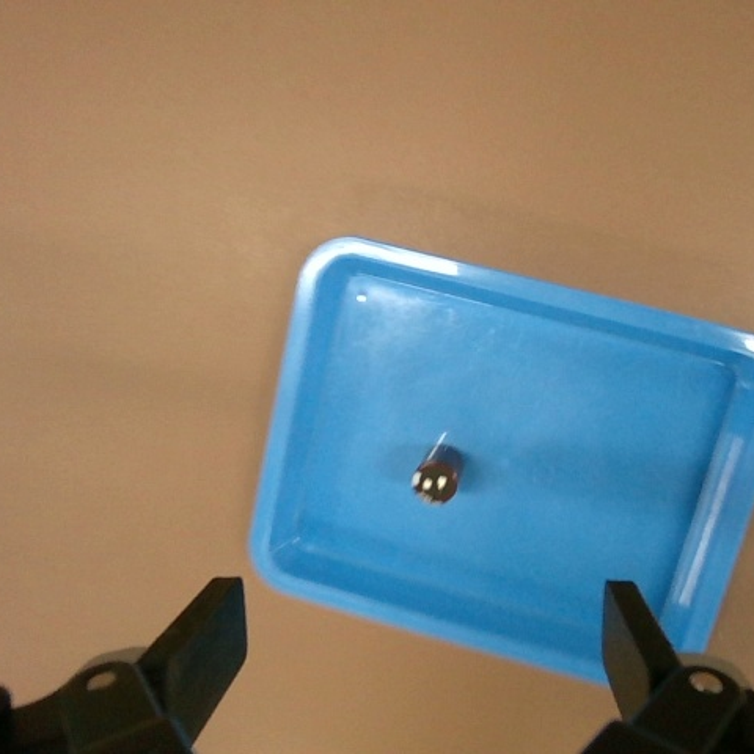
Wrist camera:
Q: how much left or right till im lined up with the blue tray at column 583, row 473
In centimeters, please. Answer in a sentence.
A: I need to move sideways to line up with the blue tray at column 583, row 473, and the move is 9.8cm to the right.
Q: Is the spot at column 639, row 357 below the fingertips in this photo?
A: No.
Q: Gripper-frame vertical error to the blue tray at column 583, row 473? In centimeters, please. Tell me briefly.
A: Shift 2.7cm down.
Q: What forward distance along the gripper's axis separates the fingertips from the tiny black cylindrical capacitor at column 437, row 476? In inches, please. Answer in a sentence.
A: The forward offset of the tiny black cylindrical capacitor at column 437, row 476 from the gripper's fingertips along the gripper's pointing direction is 9.3in.
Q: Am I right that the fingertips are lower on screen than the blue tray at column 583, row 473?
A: Yes.
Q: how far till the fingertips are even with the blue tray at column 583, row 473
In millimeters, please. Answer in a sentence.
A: The approach depth from the fingertips to the blue tray at column 583, row 473 is about 276mm.
